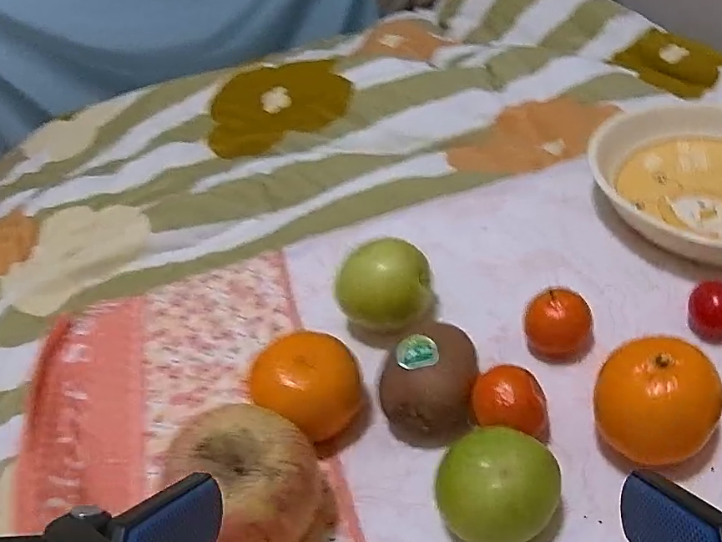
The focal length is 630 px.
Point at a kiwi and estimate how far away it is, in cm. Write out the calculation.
Pixel: (430, 372)
Edges: (381, 373), (471, 391)
Size in pixels = √((471 - 381)² + (391 - 373)²) = 92 px
Real size ≈ 4.4 cm
Distance from the camera = focal length × real size / size in pixels = 630 × 4.4 / 92 = 30.1 cm
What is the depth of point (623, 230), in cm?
40.6
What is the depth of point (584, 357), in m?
0.334
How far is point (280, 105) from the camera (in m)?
0.978
